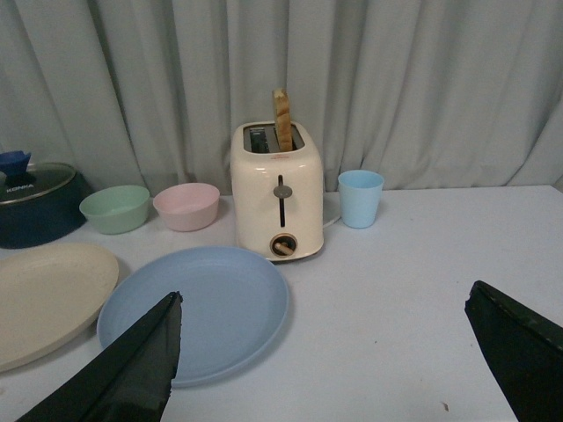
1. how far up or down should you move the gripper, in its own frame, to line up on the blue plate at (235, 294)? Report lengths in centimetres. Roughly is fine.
26cm down
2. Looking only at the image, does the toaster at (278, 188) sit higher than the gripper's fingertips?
yes
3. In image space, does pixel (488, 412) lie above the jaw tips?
no
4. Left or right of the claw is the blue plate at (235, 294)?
left
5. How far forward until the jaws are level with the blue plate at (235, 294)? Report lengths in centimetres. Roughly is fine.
28cm
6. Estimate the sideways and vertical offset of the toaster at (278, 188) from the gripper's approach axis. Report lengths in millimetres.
14mm left / 127mm down
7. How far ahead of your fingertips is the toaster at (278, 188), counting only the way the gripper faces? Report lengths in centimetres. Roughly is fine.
33cm
